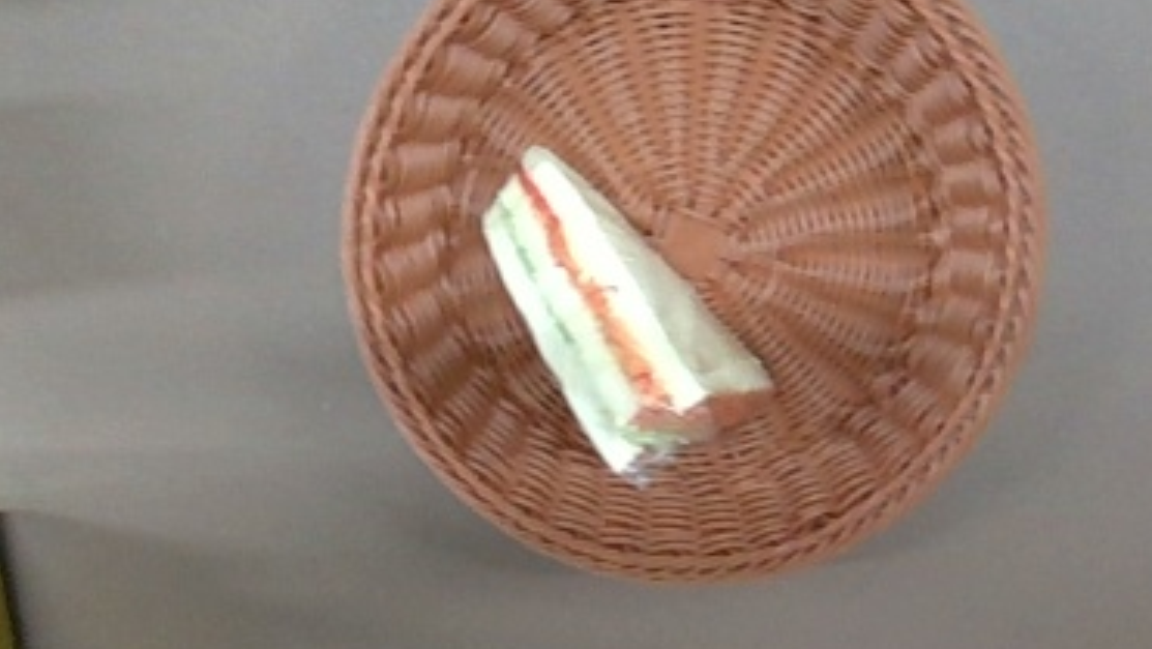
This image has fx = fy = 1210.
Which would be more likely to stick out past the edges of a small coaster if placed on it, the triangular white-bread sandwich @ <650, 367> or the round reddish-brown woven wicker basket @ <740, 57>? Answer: The round reddish-brown woven wicker basket
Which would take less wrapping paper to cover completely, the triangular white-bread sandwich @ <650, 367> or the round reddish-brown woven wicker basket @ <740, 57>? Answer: The triangular white-bread sandwich
